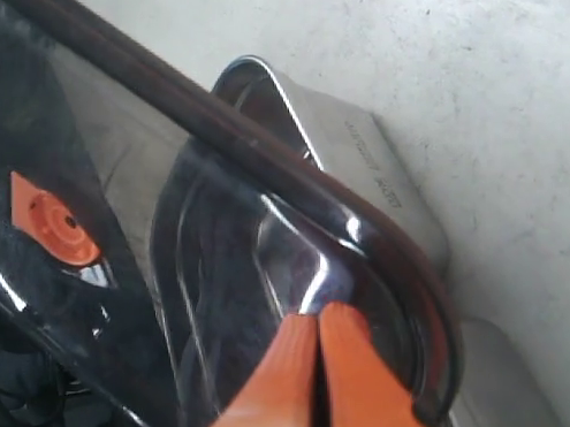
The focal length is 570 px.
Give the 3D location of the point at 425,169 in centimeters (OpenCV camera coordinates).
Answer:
(5.9, -1.8, 23.6)

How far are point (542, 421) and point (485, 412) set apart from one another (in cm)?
3.5

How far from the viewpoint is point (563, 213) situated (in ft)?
0.604

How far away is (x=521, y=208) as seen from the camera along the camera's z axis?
0.648 ft

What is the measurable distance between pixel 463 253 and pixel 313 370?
140 mm

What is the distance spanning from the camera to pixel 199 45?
43.1 centimetres

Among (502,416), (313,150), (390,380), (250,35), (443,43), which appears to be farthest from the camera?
(250,35)

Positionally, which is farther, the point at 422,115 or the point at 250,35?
the point at 250,35

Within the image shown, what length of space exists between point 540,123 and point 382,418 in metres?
0.150

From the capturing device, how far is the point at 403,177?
0.233 m

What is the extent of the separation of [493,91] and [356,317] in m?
0.135

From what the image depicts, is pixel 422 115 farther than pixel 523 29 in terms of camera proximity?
Yes

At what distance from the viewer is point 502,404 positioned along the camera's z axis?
0.170 m

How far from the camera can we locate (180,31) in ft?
1.522

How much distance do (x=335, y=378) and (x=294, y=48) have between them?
263 millimetres

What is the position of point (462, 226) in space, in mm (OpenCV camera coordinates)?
(69, 5, 219)

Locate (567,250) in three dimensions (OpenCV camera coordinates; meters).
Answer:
(0.093, 0.012, 0.183)

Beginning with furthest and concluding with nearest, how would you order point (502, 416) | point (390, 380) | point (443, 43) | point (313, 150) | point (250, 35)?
point (250, 35), point (443, 43), point (313, 150), point (502, 416), point (390, 380)

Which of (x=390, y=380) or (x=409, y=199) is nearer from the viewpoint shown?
(x=390, y=380)

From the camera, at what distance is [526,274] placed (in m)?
0.195

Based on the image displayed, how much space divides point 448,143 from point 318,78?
0.329ft

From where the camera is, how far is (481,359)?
0.597 ft

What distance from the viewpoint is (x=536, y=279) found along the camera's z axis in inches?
7.55
